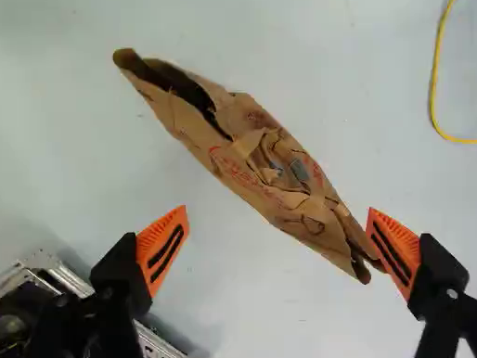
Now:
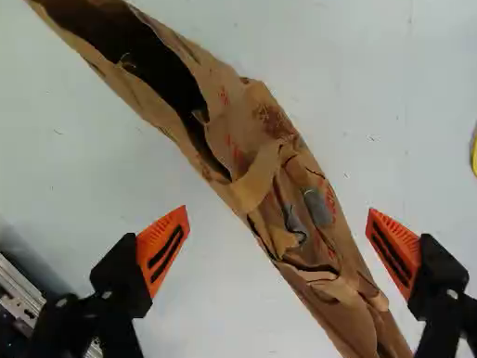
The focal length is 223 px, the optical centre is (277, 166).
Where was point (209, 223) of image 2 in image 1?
[225, 212]
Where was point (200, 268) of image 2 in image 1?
[225, 253]
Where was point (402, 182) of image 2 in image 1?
[377, 150]
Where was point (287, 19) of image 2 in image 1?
[255, 40]
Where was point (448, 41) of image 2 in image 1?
[387, 30]
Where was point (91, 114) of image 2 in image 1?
[119, 142]
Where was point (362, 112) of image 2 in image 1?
[330, 100]
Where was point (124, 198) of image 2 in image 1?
[154, 203]
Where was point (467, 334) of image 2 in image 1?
on the gripper
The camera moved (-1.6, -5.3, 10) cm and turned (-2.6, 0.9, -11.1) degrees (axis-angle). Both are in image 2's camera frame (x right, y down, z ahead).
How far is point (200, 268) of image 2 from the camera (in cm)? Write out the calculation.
Same point in image 1: (225, 253)
Lens distortion: small
Corrected for the turn = (225, 253) rotated by (2.6, -0.9, 11.1) degrees = (207, 230)
Parallax in y = 230 - 268 = -38 px
Pixels from centre = 230 - 166 = 64 px
Depth = (focal length · move down - pixels from centre · move ahead) / parallax = (223 · (-5.3) - 64 · 10) / (-38) = (-1181.9 - 640) / (-38) = -1821.9 / (-38) = 47.9 cm
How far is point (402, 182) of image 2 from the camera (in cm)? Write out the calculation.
Same point in image 1: (377, 150)
Lens distortion: small
Corrected for the turn = (377, 150) rotated by (2.6, -0.9, 11.1) degrees = (375, 159)
Parallax in x = 375 - 402 = -27 px
Pixels from centre = 375 - 277 = 98 px
Depth = (focal length · move right - pixels from centre · move ahead) / parallax = (223 · (-1.6) - 98 · 10) / (-27) = (-356.8 - 980) / (-27) = -1336.8 / (-27) = 49.5 cm
